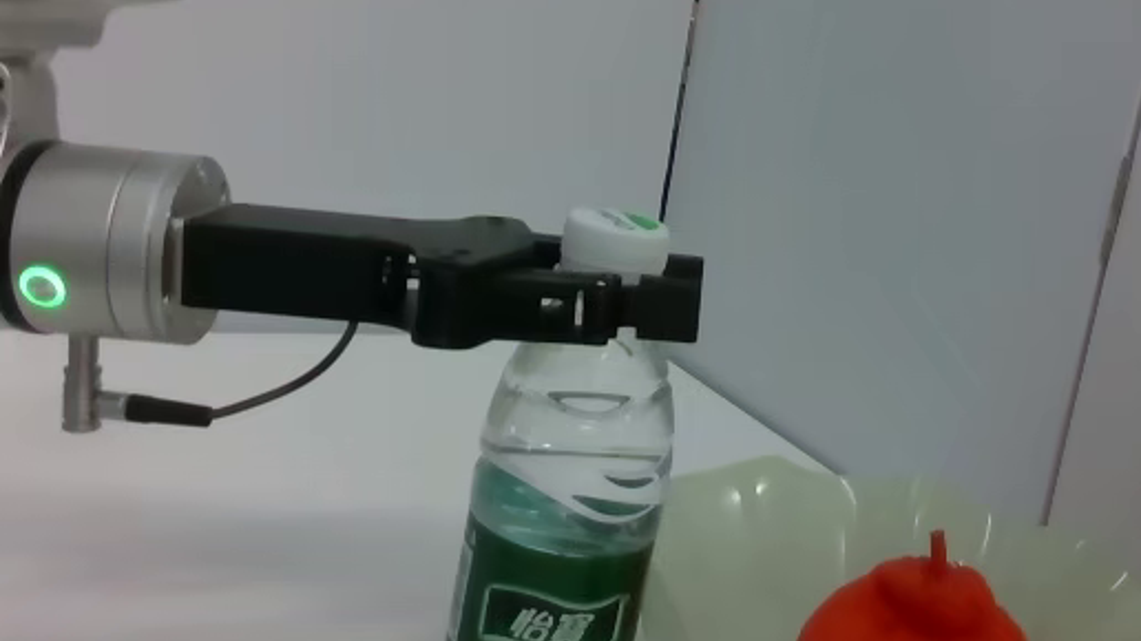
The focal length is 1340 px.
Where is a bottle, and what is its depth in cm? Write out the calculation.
Pixel: (578, 434)
Endpoints: (465, 541), (643, 576)
Size in the image = √((643 - 465)² + (576 - 541)²) = 181 px
Physical size ≈ 5.5 cm
Distance from the camera = focal length · physical size / size in the image = 1340 · 5.5 / 181 = 40.7 cm
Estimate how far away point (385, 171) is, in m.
0.84
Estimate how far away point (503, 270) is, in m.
0.38
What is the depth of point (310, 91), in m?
0.80
